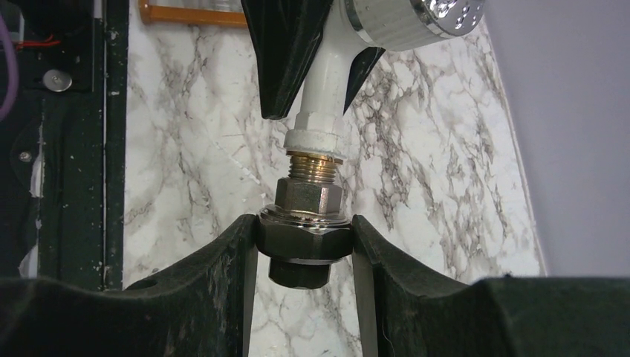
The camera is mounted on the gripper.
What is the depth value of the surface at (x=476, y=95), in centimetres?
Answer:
The camera is 65.6 centimetres from the surface at (x=476, y=95).
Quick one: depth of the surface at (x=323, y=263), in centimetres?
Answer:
About 12.4 centimetres from the camera.
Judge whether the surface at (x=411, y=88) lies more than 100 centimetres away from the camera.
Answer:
no
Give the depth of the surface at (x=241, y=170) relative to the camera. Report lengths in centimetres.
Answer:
Estimated at 45.8 centimetres.
